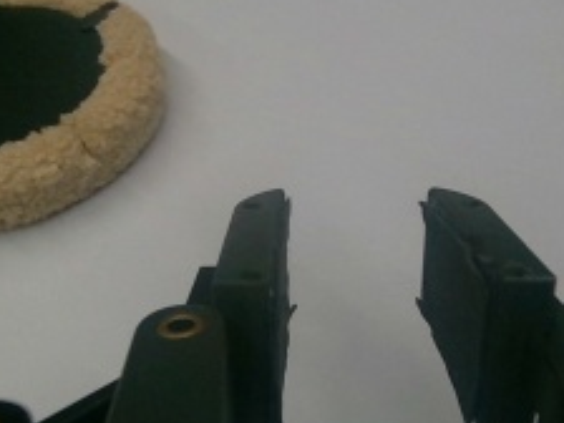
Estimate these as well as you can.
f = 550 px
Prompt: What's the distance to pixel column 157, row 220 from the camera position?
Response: It's roughly 214 mm from the lens.

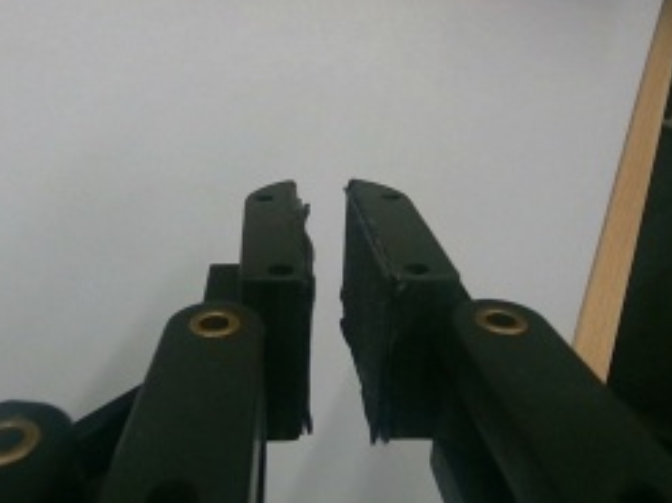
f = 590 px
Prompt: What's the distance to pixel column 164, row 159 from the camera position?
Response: It's roughly 181 mm from the lens.

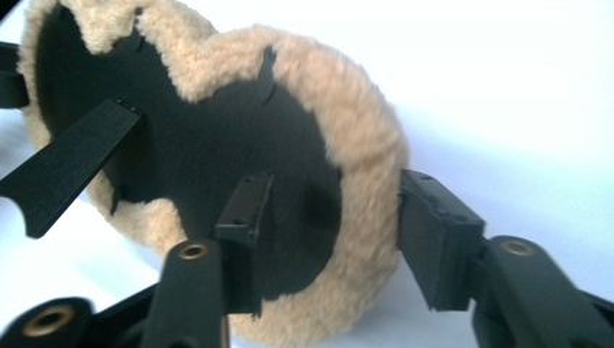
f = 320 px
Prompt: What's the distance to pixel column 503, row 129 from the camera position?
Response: It's roughly 168 mm from the lens.

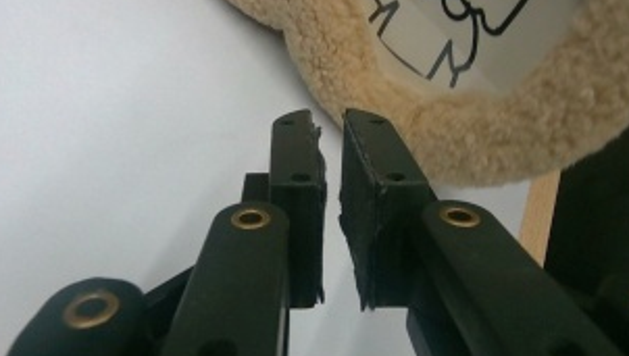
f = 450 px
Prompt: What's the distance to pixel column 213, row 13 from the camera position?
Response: It's roughly 208 mm from the lens.

